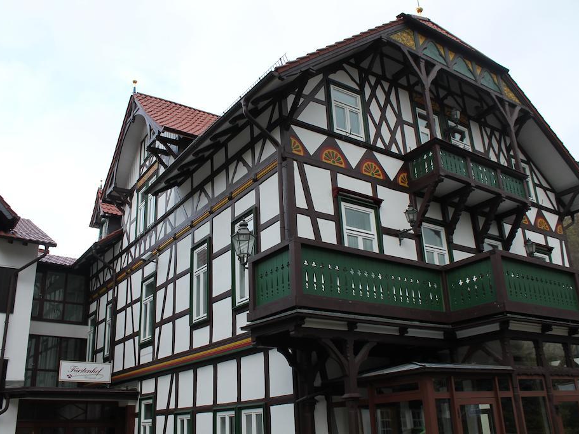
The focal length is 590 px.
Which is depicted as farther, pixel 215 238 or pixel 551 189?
pixel 551 189

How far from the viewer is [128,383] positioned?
17920mm

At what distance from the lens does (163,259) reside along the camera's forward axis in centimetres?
1701

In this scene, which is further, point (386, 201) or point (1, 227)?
point (1, 227)

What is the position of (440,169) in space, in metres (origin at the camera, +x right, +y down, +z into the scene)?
(3.16, -0.99, 12.37)

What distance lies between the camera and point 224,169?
46.6 ft

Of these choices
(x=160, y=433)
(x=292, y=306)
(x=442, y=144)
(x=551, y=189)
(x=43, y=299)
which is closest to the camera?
(x=292, y=306)

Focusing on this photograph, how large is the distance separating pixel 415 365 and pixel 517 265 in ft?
9.90

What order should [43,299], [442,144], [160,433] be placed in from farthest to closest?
[43,299], [160,433], [442,144]

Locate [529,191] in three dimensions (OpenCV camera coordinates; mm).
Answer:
(6948, -736, 17112)

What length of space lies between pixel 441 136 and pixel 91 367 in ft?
39.8

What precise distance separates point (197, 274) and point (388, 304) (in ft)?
20.4

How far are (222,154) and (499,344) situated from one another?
7.60 metres

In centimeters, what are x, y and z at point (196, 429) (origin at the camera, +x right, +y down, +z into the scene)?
(-218, 496, 1362)

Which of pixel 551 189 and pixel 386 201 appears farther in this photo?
pixel 551 189

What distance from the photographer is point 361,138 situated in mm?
12995

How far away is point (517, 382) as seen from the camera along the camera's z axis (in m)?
10.1

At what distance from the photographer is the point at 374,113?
1360cm

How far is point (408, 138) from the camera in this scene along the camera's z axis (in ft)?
46.2

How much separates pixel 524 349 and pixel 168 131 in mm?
10172

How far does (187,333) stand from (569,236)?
106 ft

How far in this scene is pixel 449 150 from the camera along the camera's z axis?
12.8 meters

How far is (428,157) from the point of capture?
12.8 metres
